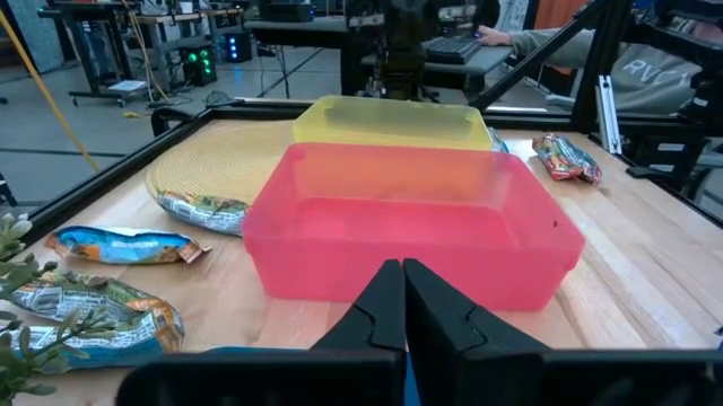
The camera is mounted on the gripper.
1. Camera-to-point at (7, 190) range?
Approx. 2.24 m
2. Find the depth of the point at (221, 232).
Approx. 0.38 m
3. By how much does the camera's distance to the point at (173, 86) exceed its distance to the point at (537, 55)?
Approx. 3.58 m
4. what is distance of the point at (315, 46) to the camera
Approx. 1.22 m
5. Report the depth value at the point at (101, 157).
Approx. 2.73 m
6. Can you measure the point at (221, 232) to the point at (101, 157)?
Approx. 3.01 m
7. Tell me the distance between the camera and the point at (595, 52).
Approx. 0.67 m
